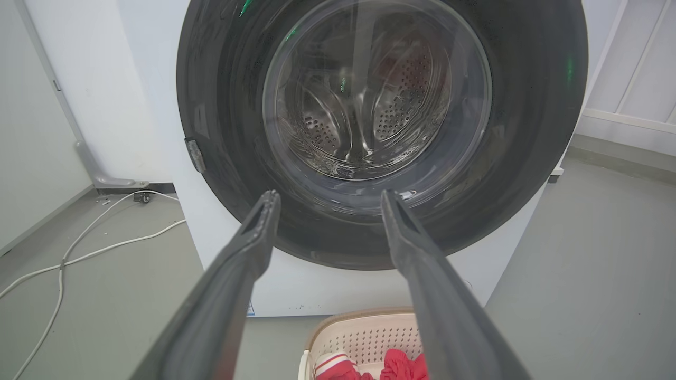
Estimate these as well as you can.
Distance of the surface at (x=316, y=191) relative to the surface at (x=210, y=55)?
0.238 m

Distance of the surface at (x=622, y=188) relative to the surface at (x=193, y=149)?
1.624 m

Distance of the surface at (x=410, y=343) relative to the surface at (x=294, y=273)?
0.267 m

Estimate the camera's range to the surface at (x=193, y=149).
0.337 m

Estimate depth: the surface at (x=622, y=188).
1.074 m

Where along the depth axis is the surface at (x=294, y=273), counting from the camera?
0.516 m

